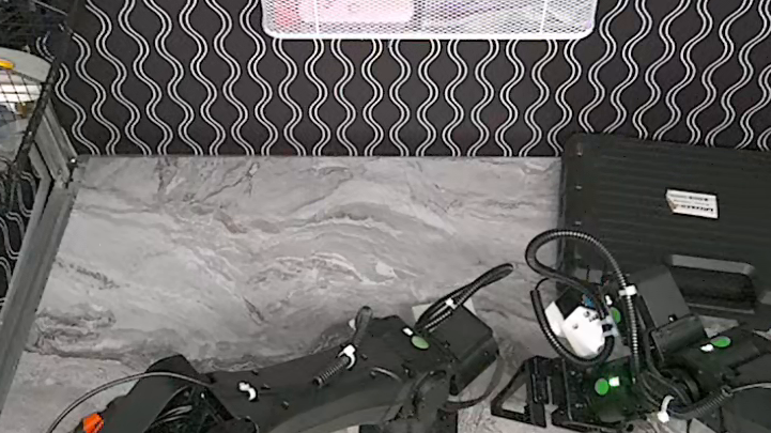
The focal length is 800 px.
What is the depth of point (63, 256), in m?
1.13
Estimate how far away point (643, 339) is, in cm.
69.4
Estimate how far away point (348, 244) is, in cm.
113.7
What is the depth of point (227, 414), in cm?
51.0
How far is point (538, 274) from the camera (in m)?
0.77
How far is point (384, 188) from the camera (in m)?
1.20
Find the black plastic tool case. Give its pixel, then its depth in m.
(768, 235), 1.051 m
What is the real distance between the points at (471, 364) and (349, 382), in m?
0.19
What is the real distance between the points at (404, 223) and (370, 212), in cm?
5.3
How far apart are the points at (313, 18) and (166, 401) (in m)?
0.55
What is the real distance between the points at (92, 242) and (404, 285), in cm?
45.5
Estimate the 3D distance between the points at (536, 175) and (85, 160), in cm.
69.8
